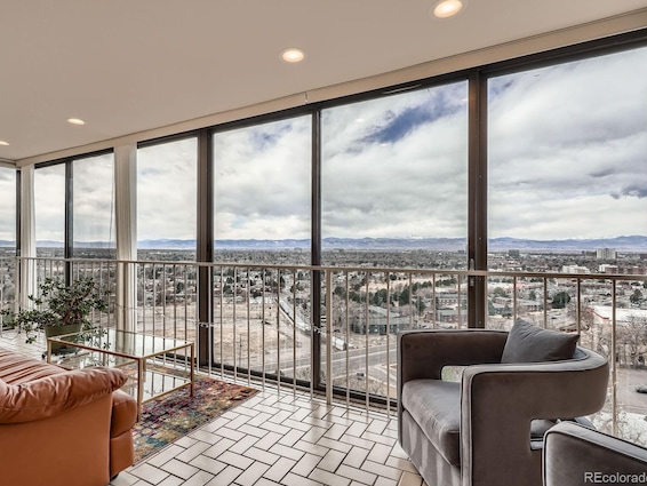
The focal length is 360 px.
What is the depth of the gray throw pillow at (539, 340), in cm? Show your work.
Opposite edges: (506, 339), (578, 339)
Physical span ≈ 32.5 cm
Span in pixels = 578 - 506 = 72 px
Distance from the camera = focal length · physical span / span in pixels = 360 · 32.5 / 72 = 162.5 cm
